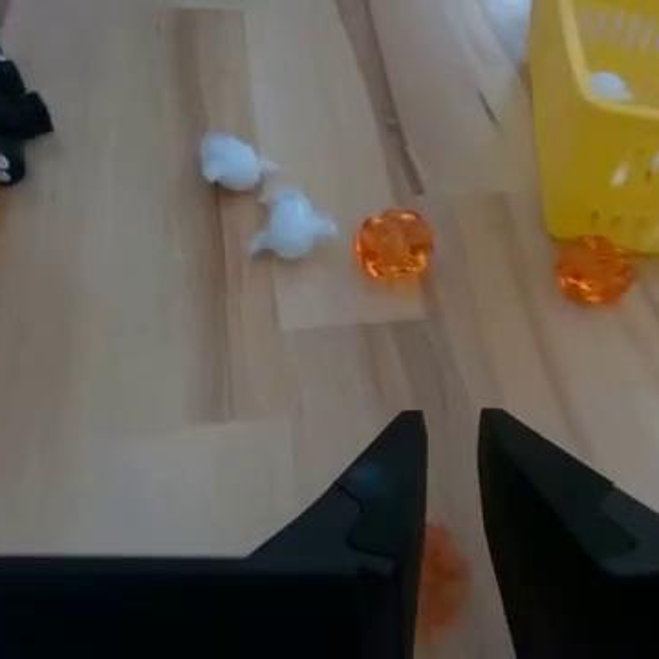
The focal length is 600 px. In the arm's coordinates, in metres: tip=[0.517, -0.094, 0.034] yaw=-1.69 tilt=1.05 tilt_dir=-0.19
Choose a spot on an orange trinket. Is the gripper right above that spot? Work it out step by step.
Orange trinket: at (440, 568)
Where the gripper would land: (417, 512)
Offset right in the image ≈ 0.004 m
Offset up in the image ≈ -0.012 m
Image right, in the arm's axes = (cos(yaw), sin(yaw)) = (cos(-1.69), sin(-1.69)) = (-0.119, -0.993)
Image up, in the arm's axes = (-sin(yaw), cos(yaw)) = (0.993, -0.119)
Move = offset right · image right + offset up · image up = 0.004 · (-0.119, -0.993) + (-0.012) · (0.993, -0.119) = (-0.012, -0.003) m
Target = tip + move = (0.517, -0.094) + (-0.012, -0.003) = (0.505, -0.097) m
Length of the move = √((-0.012)² + (-0.003)²) = 0.012 m
Lined up (within 0.02 m)? 0.012 < 0.02, so yes
